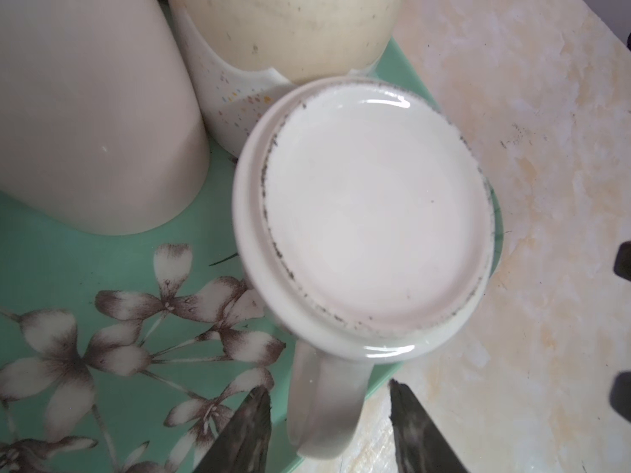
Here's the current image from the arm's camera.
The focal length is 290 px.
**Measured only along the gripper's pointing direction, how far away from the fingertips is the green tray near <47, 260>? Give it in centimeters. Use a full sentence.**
Along the gripper's pointing direction, the green tray near <47, 260> lies ahead of the fingertips by 4.8 centimeters.

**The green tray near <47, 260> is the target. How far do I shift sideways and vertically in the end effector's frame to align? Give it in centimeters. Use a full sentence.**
The in-plane displacement from the gripper axis to the green tray near <47, 260> amounts to 12.4 centimeters left and 2.5 centimeters up.

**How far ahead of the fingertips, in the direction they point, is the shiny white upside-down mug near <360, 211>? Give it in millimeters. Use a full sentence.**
The gripper's remaining advance to be level with the shiny white upside-down mug near <360, 211> is 16 millimeters.

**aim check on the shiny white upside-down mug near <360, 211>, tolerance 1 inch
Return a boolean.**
false

